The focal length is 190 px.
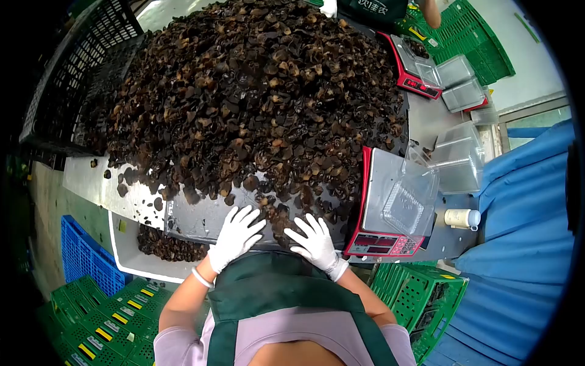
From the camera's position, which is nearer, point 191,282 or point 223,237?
point 191,282

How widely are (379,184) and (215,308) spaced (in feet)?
1.503

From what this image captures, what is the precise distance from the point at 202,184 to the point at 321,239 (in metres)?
0.344

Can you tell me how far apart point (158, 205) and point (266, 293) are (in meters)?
0.422

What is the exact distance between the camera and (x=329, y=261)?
1.456 feet

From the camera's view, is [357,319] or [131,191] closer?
[357,319]

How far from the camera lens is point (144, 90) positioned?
34.8 cm

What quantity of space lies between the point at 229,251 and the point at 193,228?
13.7 centimetres

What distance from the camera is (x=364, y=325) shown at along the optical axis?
198mm

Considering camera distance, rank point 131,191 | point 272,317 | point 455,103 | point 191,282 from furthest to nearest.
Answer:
1. point 455,103
2. point 131,191
3. point 191,282
4. point 272,317

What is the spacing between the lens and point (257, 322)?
19.2 cm

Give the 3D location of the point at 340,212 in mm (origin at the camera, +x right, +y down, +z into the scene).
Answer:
(139, 73, 537)

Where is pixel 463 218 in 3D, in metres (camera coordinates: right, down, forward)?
(0.720, 0.129, 0.542)

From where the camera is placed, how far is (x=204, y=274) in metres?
0.375

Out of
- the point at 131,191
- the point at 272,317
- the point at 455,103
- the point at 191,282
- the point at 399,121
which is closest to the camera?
the point at 272,317

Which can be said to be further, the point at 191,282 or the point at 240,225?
the point at 240,225

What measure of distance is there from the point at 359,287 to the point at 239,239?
1.063 ft

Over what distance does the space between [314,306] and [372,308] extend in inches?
9.43

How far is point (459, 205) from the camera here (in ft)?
2.310

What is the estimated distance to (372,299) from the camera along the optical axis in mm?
374

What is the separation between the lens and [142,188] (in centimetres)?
43.5

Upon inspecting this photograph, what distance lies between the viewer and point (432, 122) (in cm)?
72.1

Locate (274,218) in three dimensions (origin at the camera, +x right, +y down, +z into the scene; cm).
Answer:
(-4.9, 8.4, 49.5)
